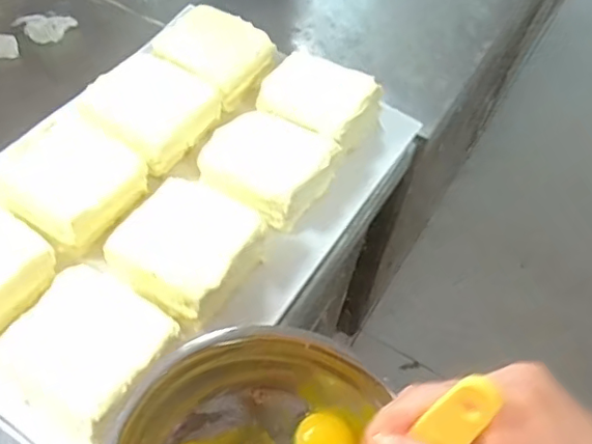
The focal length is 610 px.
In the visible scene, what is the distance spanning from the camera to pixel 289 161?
67.8 centimetres

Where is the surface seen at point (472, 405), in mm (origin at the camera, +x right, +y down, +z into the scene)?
(62, 64, 219)

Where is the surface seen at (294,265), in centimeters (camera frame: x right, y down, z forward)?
(-0.1, 4.6, 66.1)

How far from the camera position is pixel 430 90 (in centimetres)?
86.1

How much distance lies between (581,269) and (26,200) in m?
1.407

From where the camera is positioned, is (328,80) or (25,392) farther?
(328,80)

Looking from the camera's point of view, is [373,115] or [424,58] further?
[424,58]

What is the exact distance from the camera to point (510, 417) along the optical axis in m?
0.224

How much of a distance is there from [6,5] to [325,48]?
472mm

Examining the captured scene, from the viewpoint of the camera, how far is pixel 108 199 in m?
0.607

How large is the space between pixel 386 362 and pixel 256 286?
2.757 ft

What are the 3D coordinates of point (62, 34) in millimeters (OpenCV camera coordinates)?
(-333, -267, 862)

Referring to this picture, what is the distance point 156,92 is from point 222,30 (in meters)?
0.126

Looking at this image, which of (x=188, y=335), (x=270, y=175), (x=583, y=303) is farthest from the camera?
(x=583, y=303)

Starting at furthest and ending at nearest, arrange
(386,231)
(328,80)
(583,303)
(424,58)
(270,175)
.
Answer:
(583,303) → (386,231) → (424,58) → (328,80) → (270,175)

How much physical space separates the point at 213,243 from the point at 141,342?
125 millimetres

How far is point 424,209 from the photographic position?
161.0 cm

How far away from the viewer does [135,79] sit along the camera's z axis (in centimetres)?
72.0

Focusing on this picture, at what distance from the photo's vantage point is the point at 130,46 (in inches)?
34.77

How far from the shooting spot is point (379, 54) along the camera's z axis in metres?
0.909

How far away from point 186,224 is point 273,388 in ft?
0.834

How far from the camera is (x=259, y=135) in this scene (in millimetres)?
708

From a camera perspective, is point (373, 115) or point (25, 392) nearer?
point (25, 392)
